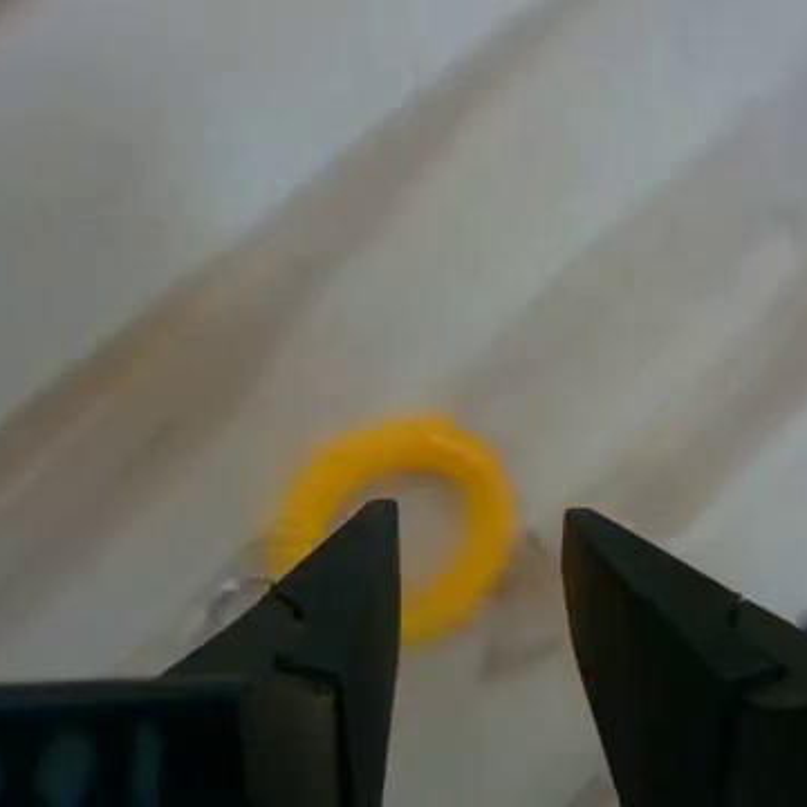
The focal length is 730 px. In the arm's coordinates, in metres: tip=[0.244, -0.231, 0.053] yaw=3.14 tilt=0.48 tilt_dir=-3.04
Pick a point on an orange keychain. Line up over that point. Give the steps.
Orange keychain: at (422, 444)
Spot straight below the gripper: (376, 447)
Gap right in the image ≈ 0.010 m
Gap up in the image ≈ -0.001 m
Image right, in the arm's axes = (cos(yaw), sin(yaw)) = (cos(3.14), sin(3.14)) = (-1.000, 0.002)
Image up, in the arm's axes = (-sin(yaw), cos(yaw)) = (-0.002, -1.000)
Move = gap right · image right + gap up · image up = 0.010 · (-1.000, 0.002) + (-0.001) · (-0.002, -1.000) = (-0.010, 0.001) m
New position = tip + move = (0.244, -0.231) + (-0.010, 0.001) = (0.234, -0.230) m
Length of the move = √((-0.010)² + 0.001²) = 0.010 m
Already lined up (within 0.02 m)? 0.010 < 0.02, so yes
